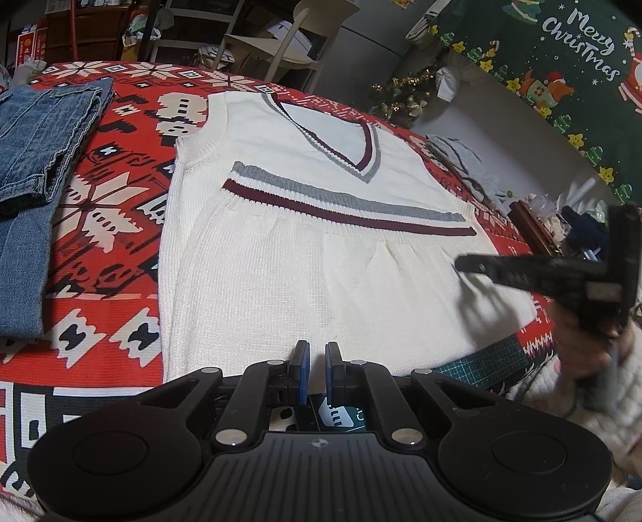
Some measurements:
> From the spot at x=98, y=215, how far is the spot at x=482, y=251? [inches] Roughly is fine. Just the number.
17
> Judge whether the spot at x=516, y=148 lies more than 90in away from the camera.
no
> What distance separates the spot at x=516, y=148 from the spot at x=99, y=133? [inches] Roughly is fine. Just the number.
59
